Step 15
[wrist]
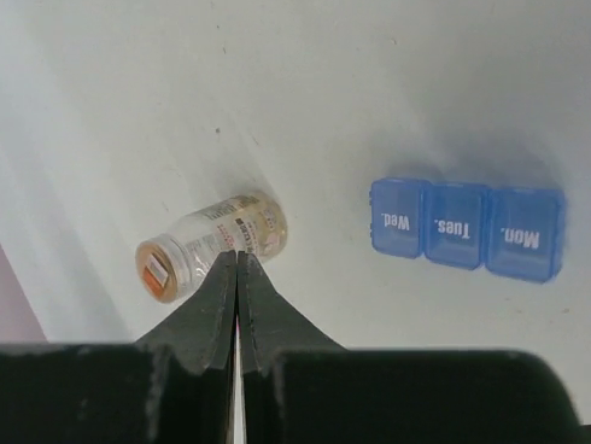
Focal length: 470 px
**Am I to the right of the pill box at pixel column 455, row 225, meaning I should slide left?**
No.

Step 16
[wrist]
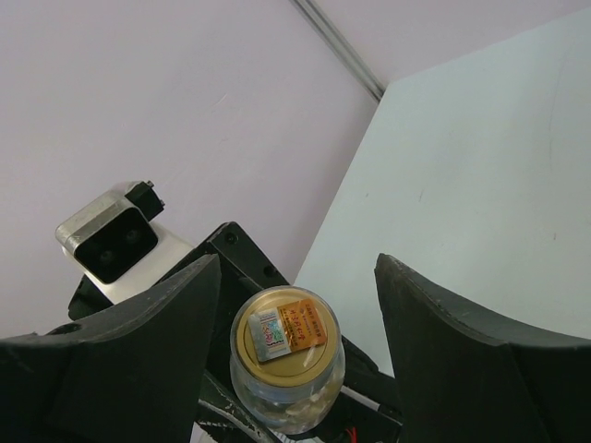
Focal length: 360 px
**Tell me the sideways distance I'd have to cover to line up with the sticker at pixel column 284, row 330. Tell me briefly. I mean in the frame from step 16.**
0.4cm to the left, approximately.

